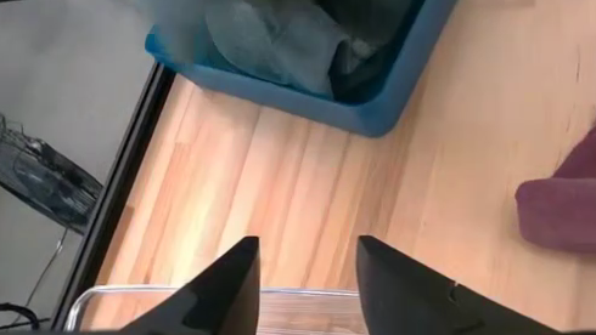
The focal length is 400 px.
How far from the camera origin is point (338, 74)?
1.002ft

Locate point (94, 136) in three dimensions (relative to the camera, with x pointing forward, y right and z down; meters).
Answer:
(1.857, -0.990, -0.151)

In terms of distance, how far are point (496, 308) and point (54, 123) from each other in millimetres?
2397

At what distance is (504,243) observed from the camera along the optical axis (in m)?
0.26

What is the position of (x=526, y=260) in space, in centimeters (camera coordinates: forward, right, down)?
(25.1, 14.2, 5.8)

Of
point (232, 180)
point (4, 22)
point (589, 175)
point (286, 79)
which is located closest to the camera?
point (589, 175)

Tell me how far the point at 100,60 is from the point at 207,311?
233.7 cm

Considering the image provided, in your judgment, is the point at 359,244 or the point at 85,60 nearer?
the point at 359,244

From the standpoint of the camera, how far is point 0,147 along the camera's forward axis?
3.768 feet

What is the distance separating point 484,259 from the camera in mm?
259

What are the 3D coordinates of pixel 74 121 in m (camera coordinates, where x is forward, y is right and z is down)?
(1.965, -1.150, -0.235)

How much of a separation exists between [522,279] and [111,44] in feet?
7.48

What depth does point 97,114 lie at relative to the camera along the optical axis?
1911 millimetres

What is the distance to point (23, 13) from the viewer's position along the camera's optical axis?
263.4cm

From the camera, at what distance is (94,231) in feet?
1.27

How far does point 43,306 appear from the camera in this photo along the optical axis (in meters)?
1.60

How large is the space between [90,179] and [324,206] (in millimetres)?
1130

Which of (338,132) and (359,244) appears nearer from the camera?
(359,244)

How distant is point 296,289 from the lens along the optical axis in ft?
0.96

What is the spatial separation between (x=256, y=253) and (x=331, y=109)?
21.5cm

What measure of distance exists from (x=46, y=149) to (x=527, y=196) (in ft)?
4.27

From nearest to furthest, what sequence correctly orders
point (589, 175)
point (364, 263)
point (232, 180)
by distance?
point (364, 263) < point (589, 175) < point (232, 180)

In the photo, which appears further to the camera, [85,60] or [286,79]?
[85,60]
